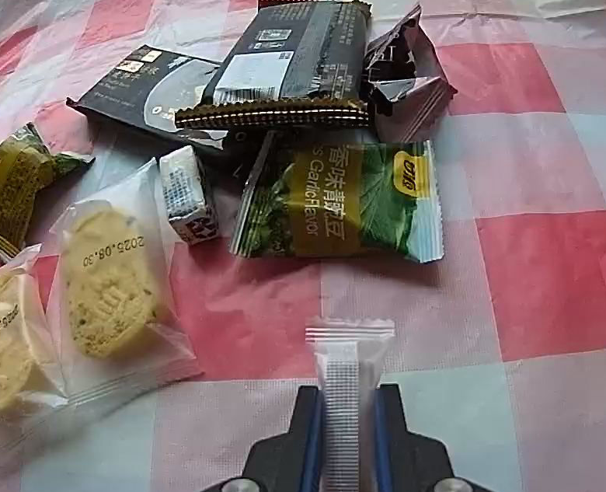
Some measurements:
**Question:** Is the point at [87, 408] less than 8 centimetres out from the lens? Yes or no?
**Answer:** No.

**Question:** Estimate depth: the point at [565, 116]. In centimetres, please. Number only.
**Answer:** 18.6

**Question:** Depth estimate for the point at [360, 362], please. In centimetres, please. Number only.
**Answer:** 12.7

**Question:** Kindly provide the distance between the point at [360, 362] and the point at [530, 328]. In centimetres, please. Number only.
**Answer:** 5.9

